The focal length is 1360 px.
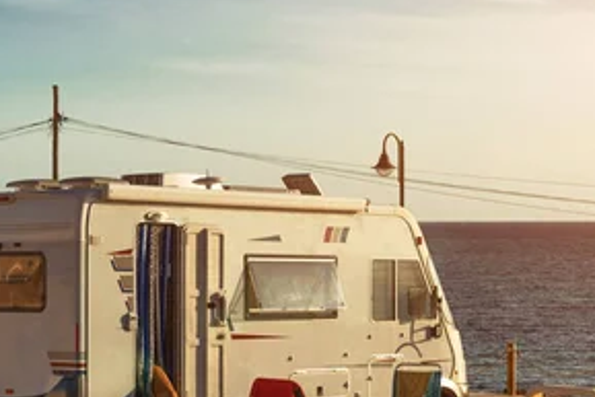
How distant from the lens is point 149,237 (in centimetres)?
1301

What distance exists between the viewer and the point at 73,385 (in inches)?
483

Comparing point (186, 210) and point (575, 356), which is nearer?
point (186, 210)

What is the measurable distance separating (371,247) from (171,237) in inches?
116

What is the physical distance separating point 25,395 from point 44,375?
287 mm

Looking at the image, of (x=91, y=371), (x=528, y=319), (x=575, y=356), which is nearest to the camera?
(x=91, y=371)

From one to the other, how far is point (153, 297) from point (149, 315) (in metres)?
0.20

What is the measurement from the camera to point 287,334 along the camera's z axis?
14111 millimetres

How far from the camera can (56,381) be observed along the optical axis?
12.4 meters

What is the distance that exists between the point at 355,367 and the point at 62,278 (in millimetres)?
3870

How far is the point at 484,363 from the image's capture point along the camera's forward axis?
42938 mm

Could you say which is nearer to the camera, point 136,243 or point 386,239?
point 136,243

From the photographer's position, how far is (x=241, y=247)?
13.8 metres

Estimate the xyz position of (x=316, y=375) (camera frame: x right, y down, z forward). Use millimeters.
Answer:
(195, 1879, 14410)

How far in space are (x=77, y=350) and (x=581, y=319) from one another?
2161 inches

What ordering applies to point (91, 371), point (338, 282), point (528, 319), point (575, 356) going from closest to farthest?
point (91, 371), point (338, 282), point (575, 356), point (528, 319)

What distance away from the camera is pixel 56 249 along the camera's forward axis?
12545 mm

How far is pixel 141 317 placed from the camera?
42.1 ft

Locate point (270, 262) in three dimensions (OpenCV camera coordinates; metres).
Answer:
(-0.27, 0.66, 14.07)

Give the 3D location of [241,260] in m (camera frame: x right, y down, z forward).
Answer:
(-0.56, 0.63, 13.80)

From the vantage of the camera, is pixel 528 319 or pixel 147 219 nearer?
pixel 147 219

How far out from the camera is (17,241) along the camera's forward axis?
12888mm

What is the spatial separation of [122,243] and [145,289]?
518 millimetres
